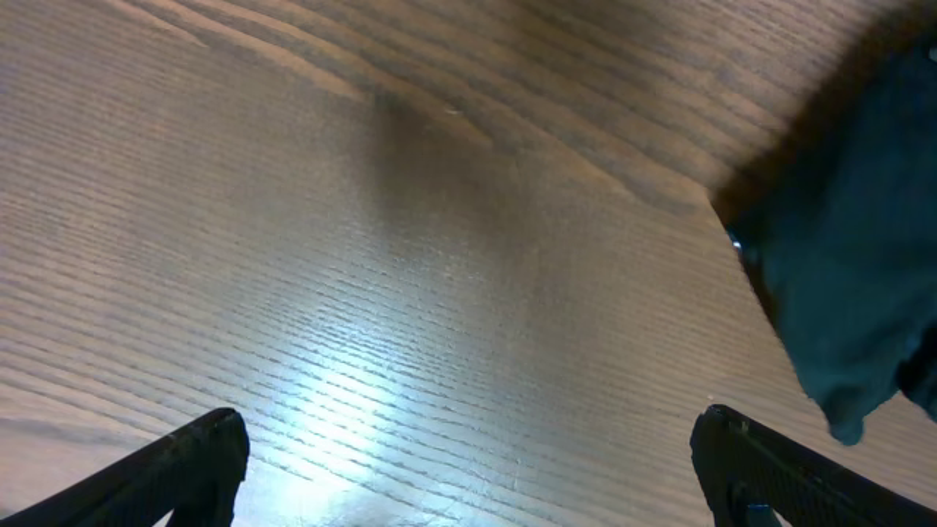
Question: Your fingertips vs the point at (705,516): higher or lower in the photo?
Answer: Higher

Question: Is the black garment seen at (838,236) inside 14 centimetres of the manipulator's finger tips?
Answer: Nope

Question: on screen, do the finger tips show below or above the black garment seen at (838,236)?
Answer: Below

